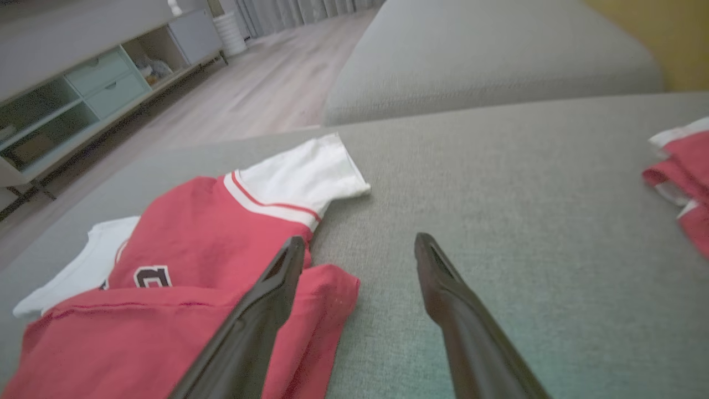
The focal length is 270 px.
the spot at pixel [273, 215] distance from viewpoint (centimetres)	21.1
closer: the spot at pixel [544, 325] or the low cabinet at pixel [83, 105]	spot at pixel [544, 325]
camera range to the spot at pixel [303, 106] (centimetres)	143.0
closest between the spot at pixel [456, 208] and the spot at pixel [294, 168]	spot at pixel [456, 208]
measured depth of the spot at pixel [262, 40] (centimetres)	311.1
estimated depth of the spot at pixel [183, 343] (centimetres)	14.2
